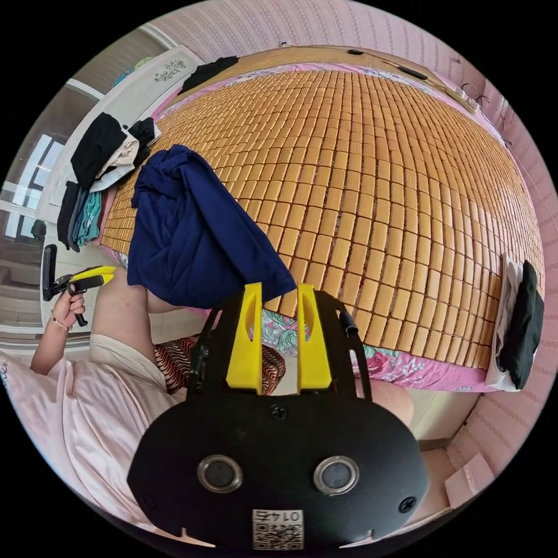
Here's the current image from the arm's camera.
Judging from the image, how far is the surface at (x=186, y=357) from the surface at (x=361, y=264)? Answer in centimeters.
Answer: 47.1 cm
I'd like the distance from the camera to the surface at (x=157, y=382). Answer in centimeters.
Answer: 27.4 cm
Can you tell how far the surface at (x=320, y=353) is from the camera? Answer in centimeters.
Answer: 6.9 cm
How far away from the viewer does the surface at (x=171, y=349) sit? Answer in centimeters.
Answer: 37.9 cm
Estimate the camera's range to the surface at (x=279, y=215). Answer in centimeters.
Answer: 23.3 cm
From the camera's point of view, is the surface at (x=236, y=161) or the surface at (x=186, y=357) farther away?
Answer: the surface at (x=186, y=357)
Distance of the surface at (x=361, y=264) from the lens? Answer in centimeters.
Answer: 19.8 cm
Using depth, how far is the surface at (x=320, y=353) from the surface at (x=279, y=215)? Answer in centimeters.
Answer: 21.3 cm
